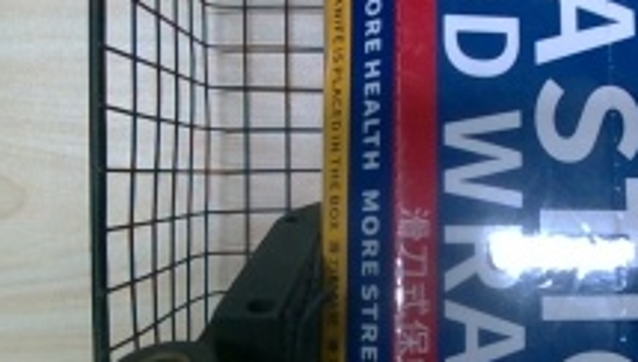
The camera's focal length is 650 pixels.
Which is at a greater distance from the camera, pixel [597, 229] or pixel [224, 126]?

pixel [224, 126]

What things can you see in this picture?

I can see a dark wire basket, a printed blue, red and yellow box, a black gripper part and a pale wood-look surface.

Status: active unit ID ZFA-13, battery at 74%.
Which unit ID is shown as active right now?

The active unit ID is ZFA-13.

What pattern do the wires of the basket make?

The dark wires cross each other to form a grid of open rectangles.

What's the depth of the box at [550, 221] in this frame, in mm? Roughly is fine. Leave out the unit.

76

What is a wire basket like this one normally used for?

A wire basket is normally used for holding and organizing loose items.

